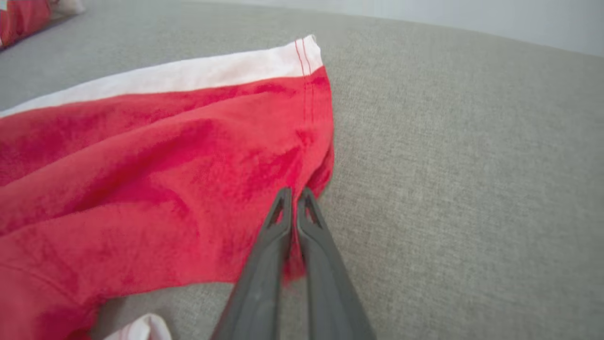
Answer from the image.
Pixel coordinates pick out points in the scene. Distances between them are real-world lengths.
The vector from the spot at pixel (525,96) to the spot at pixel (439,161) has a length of 100 millimetres.
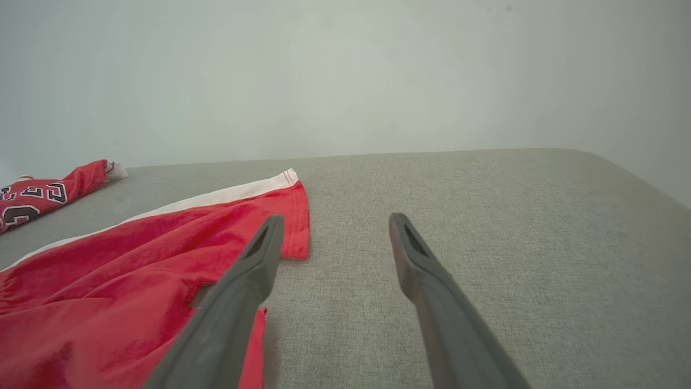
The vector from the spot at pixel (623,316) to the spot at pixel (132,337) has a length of 325 millimetres.
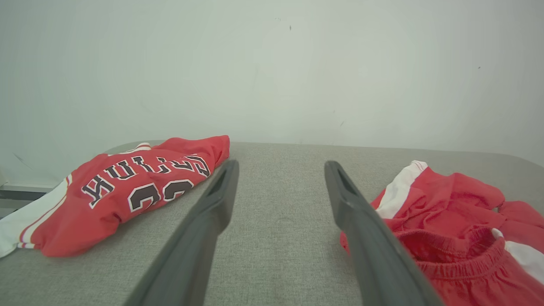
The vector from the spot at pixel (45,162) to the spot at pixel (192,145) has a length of 675 millimetres.
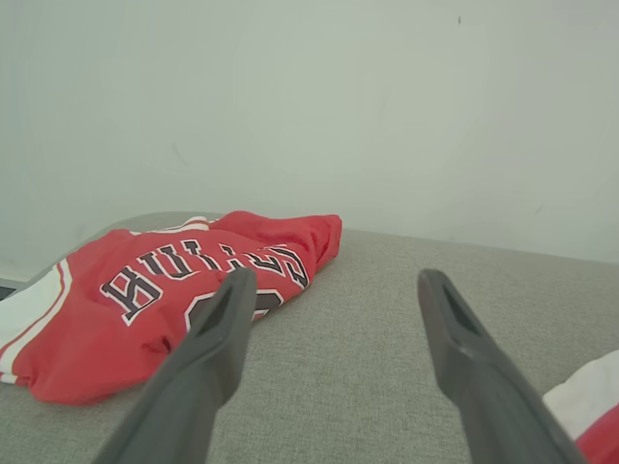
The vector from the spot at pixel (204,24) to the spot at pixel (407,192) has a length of 384 millimetres.
